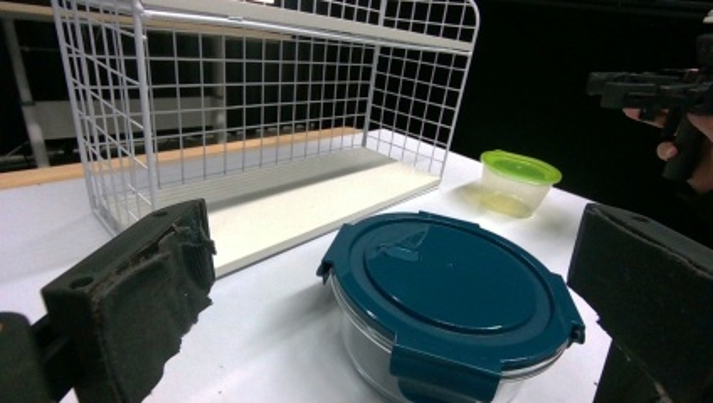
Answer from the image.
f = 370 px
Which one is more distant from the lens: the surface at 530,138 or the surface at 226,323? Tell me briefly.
Looks like the surface at 530,138.

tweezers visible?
No.

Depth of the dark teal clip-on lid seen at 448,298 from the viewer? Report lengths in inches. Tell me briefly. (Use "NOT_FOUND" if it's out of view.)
Maybe 8.1 inches.

